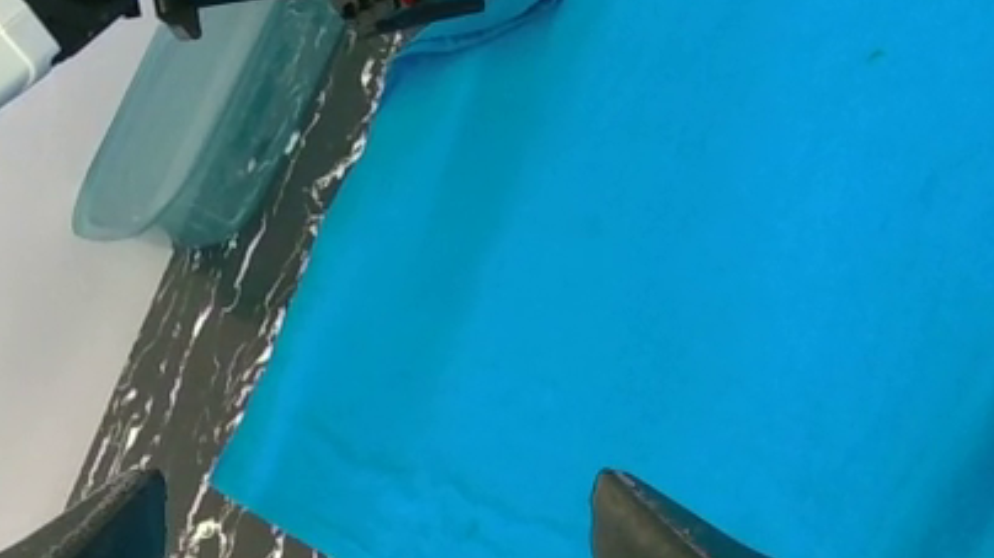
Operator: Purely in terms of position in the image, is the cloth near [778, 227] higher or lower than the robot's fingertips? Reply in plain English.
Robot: In the image, the cloth near [778, 227] appears higher than the robot's fingertips.
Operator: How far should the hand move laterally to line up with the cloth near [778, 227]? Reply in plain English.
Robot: Roughly 163 mm to the right.
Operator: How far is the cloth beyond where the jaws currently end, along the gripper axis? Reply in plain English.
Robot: I'd say 214 mm.
